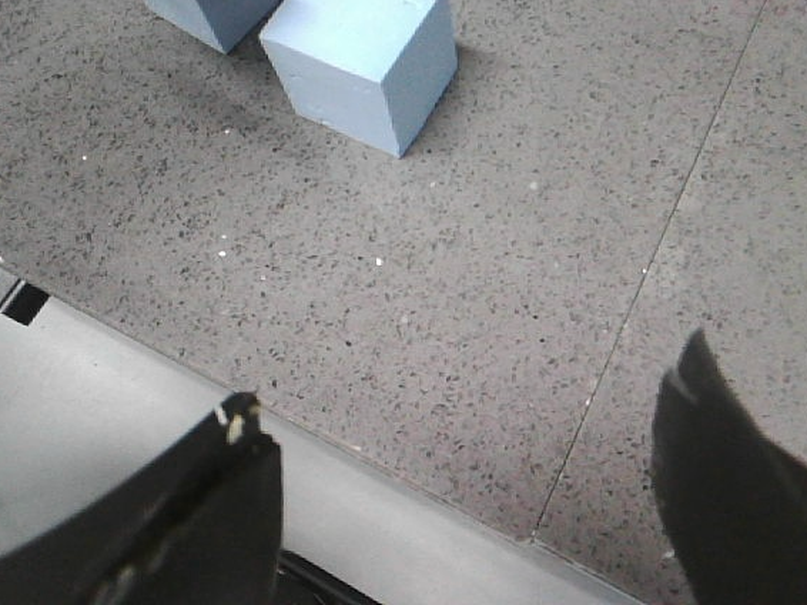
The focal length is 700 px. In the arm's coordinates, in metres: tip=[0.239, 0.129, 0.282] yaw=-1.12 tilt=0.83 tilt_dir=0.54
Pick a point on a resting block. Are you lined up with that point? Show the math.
Resting block: pixel (360, 49)
Going straight down, the gripper lands at: (508, 533)
Gap right in the picture ≈ -0.048 m
Gap up in the picture ≈ 0.181 m
Picture right, in the arm's axes = (cos(yaw), sin(yaw)) = (cos(-1.12), sin(-1.12)) = (0.436, -0.900)
Picture up, in the arm's axes = (-sin(yaw), cos(yaw)) = (0.900, 0.436)
Move = gap right × picture right + gap up × picture up = -0.048 × (0.436, -0.900) + 0.181 × (0.900, 0.436) = (0.142, 0.122) m
Target = tip + move = (0.239, 0.129) + (0.142, 0.122) = (0.381, 0.251) m
Length of the move = √(0.142² + 0.122²) = 0.187 m
Lined up (within 0.02 m)? 0.187 ≥ 0.02, so no
